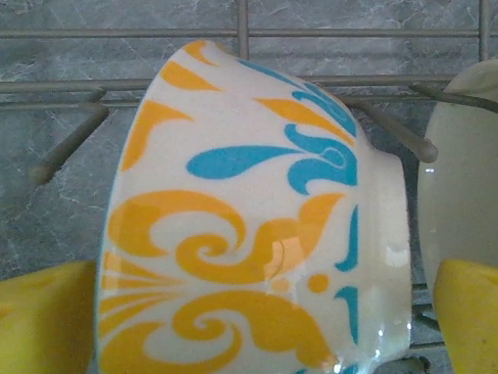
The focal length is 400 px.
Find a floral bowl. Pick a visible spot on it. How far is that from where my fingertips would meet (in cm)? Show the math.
Where the fingertips would meet: at (269, 279), depth ≈ 9.3 cm
Floral bowl: at (243, 235), depth ≈ 7.4 cm
Ahead = object depth - fingertip depth = 7.4 - 9.3 = -1.9 cm
Right of the fingertips ≈ -0.5 cm
Down from the fingertips ≈ -1.6 cm
Distance = √(ahead² + right² + down²) = √((-1.9)² + (-0.5)² + (-1.6)²) = 2.5 cm
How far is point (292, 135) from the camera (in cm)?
8.6
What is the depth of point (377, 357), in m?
0.09
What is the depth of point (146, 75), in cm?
19.7
